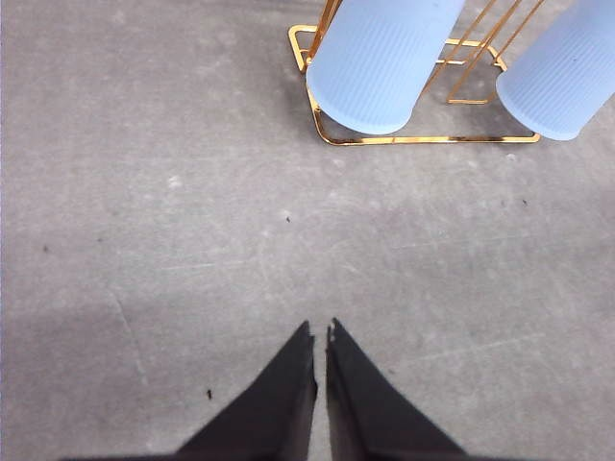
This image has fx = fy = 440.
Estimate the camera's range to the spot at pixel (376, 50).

26.7 centimeters

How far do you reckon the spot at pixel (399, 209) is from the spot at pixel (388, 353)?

11.4 centimeters

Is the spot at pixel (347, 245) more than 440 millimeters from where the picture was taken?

no

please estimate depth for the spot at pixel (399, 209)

34.2 centimeters

